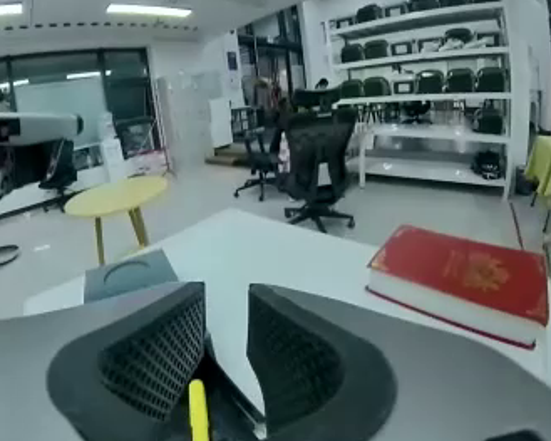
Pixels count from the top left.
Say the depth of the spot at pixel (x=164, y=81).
394.8 centimeters
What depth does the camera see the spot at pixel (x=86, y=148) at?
380.0 centimeters
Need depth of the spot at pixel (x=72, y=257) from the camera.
202.9 centimeters
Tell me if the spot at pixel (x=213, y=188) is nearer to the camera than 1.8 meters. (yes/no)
no
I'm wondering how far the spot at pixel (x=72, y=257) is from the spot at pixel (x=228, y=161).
317.4 centimeters
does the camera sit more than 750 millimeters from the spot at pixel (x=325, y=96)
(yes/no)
yes
